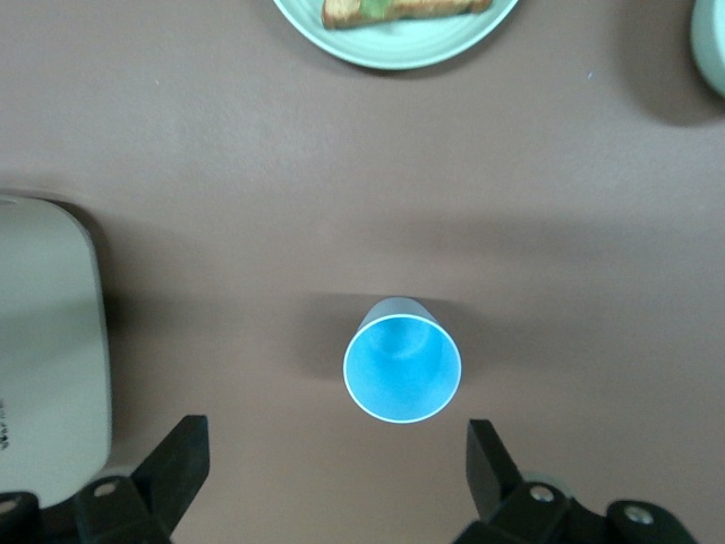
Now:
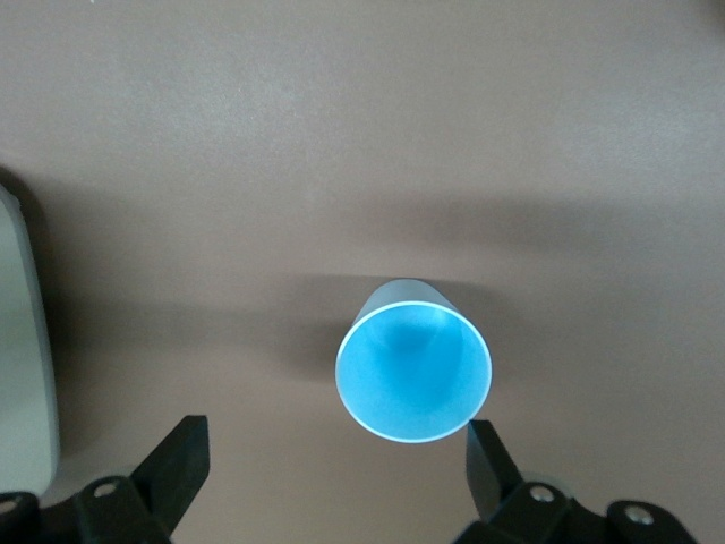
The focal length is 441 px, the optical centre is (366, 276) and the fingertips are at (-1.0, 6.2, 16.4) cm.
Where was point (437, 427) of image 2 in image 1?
[422, 411]
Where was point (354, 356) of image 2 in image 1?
[357, 358]
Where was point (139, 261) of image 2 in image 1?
[184, 280]
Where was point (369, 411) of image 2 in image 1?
[371, 401]
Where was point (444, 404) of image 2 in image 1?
[427, 394]
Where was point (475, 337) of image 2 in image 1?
[450, 344]
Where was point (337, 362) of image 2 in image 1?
[344, 363]
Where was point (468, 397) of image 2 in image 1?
[444, 390]
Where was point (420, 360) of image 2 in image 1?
[409, 362]
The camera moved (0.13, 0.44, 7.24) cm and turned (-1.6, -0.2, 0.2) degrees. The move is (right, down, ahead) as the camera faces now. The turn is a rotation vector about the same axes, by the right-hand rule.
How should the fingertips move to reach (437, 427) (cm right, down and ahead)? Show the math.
In image 1: (422, 411)
Lens distortion: small
Corrected for the turn = (422, 411) rotated by (1.6, 0.2, -0.2) degrees = (424, 398)
Parallax in y = 398 − 427 = -29 px
Pixels from centre = 398 − 276 = 122 px
Depth = (focal length × move down − pixels from centre × move ahead) / parallax = (441 × 0.44 − 122 × 7.24) / (-29) = (194.04 − 883.28) / (-29) = -689.24 / (-29) = 23.8 cm
Right of the camera = (x − centre x) × depth / focal length = (437 − 366) × 23.8 / 441 = 3.8 cm
Down from the camera = (y − centre y) × depth / focal length = (427 − 276) × 23.8 / 441 = 8.1 cm
From the fingertips = (right, down, depth) − fingertips = (3.8, 8.1, 23.8) − (-1.0, 6.2, 16.4) = (4.8, 1.9, 7.4) cm
If I closed now, would that point be between the fingertips? no
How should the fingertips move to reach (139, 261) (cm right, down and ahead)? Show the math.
In image 1: (184, 280)
Lens distortion: small
Corrected for the turn = (184, 280) rotated by (1.6, 0.2, -0.2) degrees = (186, 268)
Parallax in x = 186 − 139 = 47 px
Pixels from centre = 186 − 366 = -180 px
Depth = (focal length × move right − pixels from centre × move ahead) / parallax = (441 × 0.13 − (-180) × 7.24) / 47 = (57.33 − (-1303.2)) / 47 = 1360.53 / 47 = 28.9 cm
Right of the camera = (x − centre x) × depth / focal length = (139 − 366) × 28.9 / 441 = -14.9 cm
Down from the camera = (y − centre y) × depth / focal length = (261 − 276) × 28.9 / 441 = -1.0 cm
From the fingertips = (right, down, depth) − fingertips = (-14.9, -1.0, 28.9) − (-1.0, 6.2, 16.4) = (-13.9, -7.2, 12.5) cm
If I closed now, would that point be between the fingertips? no
